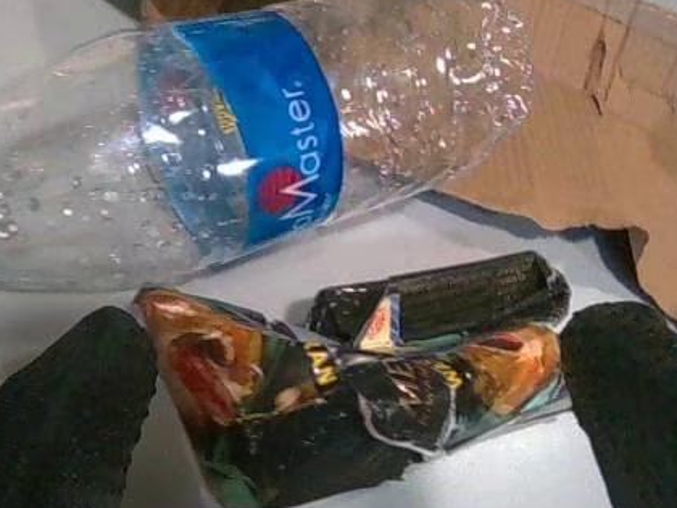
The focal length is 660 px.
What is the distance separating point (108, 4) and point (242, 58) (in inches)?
2.89

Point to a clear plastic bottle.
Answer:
(223,149)

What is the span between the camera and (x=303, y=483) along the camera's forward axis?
0.359 feet

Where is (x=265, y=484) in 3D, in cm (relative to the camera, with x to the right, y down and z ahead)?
(-1.2, 3.8, 10.5)

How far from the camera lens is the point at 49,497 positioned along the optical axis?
0.210 feet

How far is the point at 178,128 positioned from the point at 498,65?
86mm

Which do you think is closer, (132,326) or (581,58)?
(132,326)

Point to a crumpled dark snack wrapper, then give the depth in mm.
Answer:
(350, 392), 112 mm

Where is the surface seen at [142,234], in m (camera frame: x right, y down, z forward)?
(-0.038, -0.004, 0.127)

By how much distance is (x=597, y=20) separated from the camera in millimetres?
291

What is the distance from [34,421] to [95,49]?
91 millimetres

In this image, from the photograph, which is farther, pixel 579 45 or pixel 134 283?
pixel 579 45

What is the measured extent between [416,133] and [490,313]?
52mm

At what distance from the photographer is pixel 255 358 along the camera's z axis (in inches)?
4.29

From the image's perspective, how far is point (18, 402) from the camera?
0.230 ft

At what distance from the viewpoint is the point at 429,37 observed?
16.0 cm

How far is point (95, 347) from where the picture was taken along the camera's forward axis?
0.082 metres

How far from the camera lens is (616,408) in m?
0.086

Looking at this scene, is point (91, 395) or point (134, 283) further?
point (134, 283)
